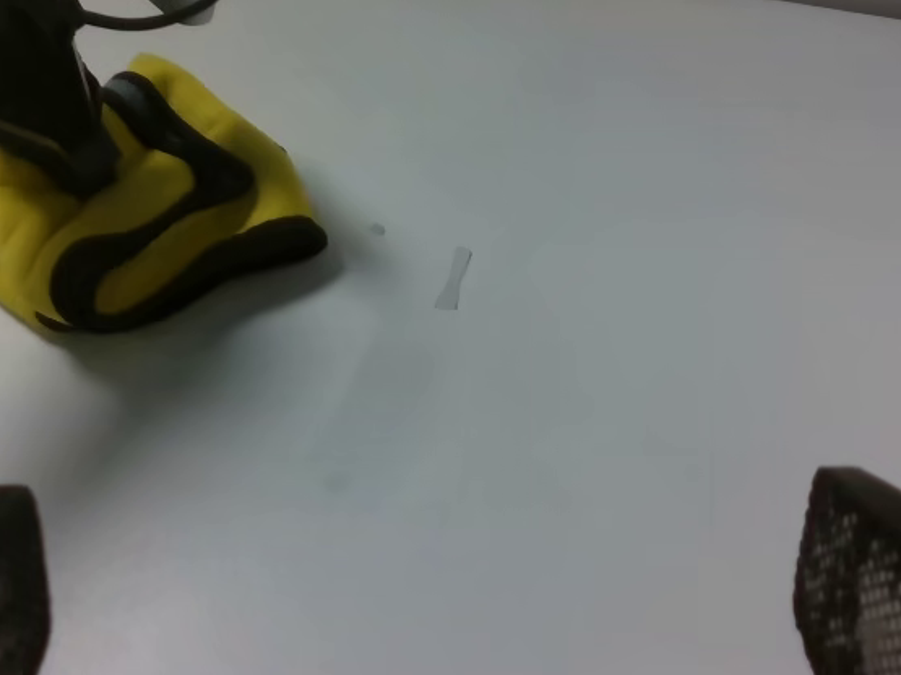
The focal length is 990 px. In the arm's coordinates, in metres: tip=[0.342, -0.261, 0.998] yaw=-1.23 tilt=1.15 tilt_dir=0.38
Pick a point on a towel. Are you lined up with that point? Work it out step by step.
Towel: pixel (13, 214)
Going straight down, the gripper lands: below the picture
Offset right in the picture ≈ -0.169 m
Offset up in the picture ≈ 0.258 m
Picture right, in the arm's axes = (cos(yaw), sin(yaw)) = (cos(-1.23), sin(-1.23)) = (0.334, -0.942)
Picture up, in the arm's axes = (-sin(yaw), cos(yaw)) = (0.942, 0.334)
Move = offset right * picture right + offset up * picture up = -0.169 * (0.334, -0.942) + 0.258 * (0.942, 0.334) = (0.187, 0.245) m
Target = tip + move = (0.342, -0.261) + (0.187, 0.245) = (0.529, -0.016) m
Distance to move = sqrt(0.187^2 + 0.245^2) = 0.308 m
Lined up (within 0.02 m)? 0.308 >= 0.02, so no
